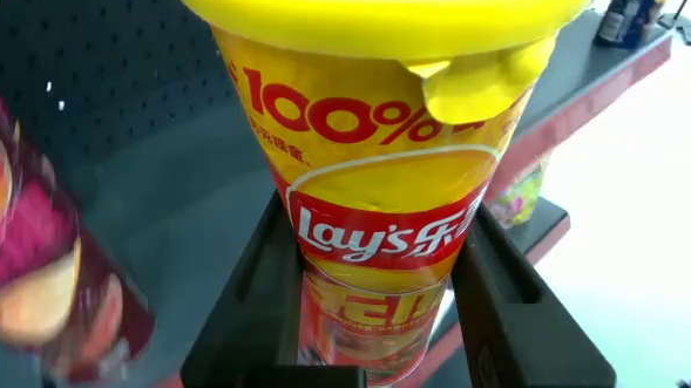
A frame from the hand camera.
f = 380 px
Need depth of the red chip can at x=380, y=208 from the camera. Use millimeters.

Approx. 69 mm.

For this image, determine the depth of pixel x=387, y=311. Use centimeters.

Approx. 9.7 cm.

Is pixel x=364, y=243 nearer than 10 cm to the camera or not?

Yes.

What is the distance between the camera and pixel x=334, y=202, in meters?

Approx. 0.070 m.

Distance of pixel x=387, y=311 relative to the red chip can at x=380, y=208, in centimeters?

Approx. 3.9 cm.

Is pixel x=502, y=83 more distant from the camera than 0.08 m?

No.

